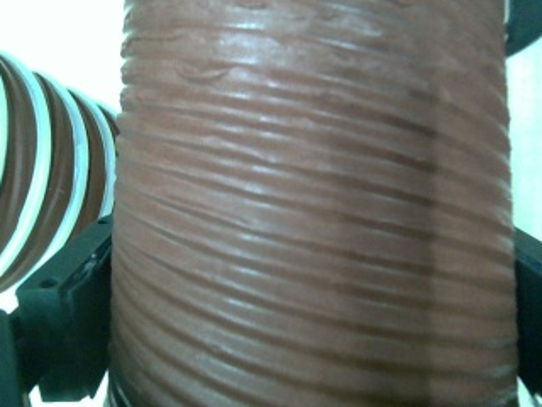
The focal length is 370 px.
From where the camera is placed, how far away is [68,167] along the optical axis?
0.379 feet

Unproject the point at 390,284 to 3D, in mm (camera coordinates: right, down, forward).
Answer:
(17, 11, 52)

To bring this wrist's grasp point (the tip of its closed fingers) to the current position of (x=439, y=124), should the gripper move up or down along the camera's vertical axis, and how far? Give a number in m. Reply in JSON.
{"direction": "up", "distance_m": 0.019}

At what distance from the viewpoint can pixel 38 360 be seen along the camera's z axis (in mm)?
67

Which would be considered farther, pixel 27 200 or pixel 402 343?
pixel 27 200

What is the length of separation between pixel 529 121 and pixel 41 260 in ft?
0.557

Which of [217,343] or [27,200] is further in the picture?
[27,200]

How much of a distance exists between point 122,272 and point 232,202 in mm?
27

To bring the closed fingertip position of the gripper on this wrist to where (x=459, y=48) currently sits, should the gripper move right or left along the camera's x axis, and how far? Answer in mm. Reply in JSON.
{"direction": "right", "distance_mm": 22}

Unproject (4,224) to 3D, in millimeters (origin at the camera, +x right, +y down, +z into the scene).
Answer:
(-74, 6, 99)

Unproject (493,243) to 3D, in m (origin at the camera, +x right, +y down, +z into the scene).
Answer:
(0.036, 0.006, 0.060)

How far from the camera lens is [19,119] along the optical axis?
0.102 m

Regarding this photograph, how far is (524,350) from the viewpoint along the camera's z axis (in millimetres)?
70

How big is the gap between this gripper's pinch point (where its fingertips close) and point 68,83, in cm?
17.3

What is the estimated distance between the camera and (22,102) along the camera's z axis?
0.345ft

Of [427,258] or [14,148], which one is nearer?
[427,258]

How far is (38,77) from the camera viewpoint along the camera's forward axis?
119mm

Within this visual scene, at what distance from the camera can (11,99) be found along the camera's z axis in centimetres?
10.2

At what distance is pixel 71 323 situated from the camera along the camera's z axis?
0.214 ft

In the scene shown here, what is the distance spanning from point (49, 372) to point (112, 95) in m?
0.162

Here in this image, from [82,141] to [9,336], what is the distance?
0.259 ft

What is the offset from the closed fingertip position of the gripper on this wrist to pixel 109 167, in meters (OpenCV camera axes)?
(-0.065, -0.021, 0.018)

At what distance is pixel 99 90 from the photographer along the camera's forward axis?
199 millimetres

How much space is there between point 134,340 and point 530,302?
0.070 meters
